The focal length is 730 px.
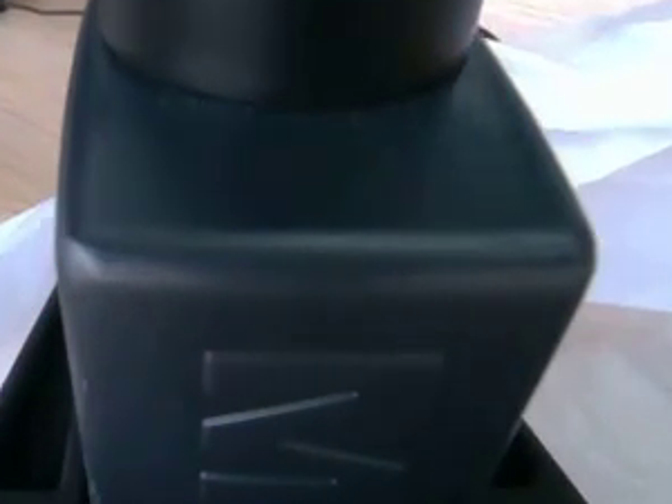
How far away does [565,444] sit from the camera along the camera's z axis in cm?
18.9

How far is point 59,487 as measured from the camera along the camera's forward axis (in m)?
0.073

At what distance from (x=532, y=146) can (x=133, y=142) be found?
3.0cm

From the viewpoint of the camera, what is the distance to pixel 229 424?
56 mm

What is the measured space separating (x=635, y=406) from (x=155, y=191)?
18.0 centimetres

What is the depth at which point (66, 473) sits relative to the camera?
2.91 inches

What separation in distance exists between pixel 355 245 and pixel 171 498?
2.9 centimetres

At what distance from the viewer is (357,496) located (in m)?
0.064

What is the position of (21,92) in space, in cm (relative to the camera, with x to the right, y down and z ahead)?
(-15.1, -7.8, 33.8)

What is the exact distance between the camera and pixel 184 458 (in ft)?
0.191

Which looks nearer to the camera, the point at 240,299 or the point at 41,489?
the point at 240,299

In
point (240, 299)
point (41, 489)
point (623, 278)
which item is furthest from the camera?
point (623, 278)

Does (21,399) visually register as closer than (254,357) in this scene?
No

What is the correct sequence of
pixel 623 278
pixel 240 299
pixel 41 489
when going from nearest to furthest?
pixel 240 299
pixel 41 489
pixel 623 278

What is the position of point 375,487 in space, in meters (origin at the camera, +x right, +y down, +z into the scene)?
(0.003, 0.020, 0.064)

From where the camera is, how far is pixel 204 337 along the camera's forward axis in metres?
0.050

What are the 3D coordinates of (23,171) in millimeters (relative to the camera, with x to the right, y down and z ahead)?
(-123, -33, 276)

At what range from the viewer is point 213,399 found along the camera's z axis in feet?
0.176

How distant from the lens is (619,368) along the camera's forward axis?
0.695 ft

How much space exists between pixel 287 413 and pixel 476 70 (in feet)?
0.106

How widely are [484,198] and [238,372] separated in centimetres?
2.1

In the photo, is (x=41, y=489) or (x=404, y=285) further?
(x=41, y=489)
